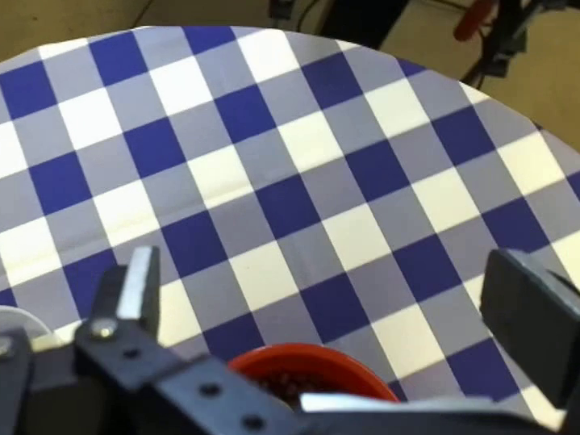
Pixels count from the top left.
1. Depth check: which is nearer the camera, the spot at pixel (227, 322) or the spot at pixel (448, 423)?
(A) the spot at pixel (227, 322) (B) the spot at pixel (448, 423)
B
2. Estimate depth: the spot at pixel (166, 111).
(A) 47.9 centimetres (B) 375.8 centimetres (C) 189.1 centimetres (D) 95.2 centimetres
A
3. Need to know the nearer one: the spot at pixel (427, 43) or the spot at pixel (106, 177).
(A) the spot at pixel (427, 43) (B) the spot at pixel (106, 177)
B
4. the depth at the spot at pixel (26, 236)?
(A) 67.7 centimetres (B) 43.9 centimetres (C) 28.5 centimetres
B
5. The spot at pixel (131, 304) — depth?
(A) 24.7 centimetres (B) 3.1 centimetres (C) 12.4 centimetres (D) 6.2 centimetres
C
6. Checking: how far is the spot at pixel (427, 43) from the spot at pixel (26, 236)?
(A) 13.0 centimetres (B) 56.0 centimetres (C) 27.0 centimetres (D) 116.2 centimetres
D
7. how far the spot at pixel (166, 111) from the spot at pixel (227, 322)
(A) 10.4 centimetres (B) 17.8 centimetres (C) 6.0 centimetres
B
